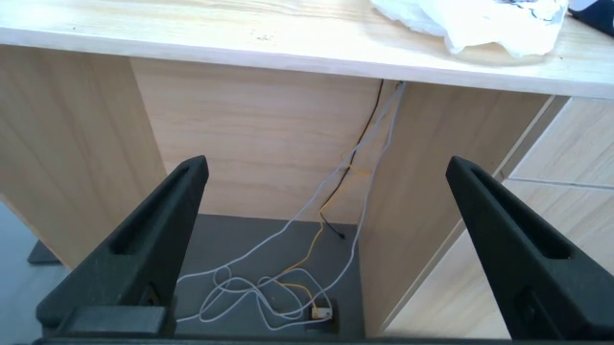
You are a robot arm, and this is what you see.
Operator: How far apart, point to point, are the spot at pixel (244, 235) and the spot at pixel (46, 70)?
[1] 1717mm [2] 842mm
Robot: 2
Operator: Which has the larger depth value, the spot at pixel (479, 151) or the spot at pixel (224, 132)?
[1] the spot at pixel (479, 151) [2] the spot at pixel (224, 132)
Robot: 2
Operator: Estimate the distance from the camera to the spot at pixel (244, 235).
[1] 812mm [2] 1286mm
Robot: 2
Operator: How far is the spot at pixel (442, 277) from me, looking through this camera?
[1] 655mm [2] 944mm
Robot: 1
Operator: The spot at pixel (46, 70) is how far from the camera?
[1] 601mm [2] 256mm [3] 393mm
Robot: 1
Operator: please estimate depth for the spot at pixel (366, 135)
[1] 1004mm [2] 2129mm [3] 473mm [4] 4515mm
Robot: 1
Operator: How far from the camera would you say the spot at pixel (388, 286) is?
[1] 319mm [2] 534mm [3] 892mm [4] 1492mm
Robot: 3
